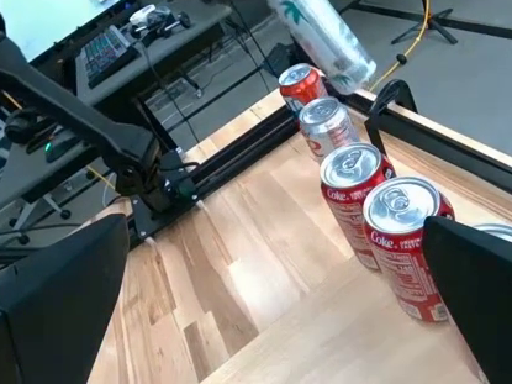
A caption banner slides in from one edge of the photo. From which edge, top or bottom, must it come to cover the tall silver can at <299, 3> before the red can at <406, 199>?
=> top
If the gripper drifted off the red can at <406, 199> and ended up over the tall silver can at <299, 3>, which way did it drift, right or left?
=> left
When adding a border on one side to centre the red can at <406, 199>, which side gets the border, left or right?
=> right
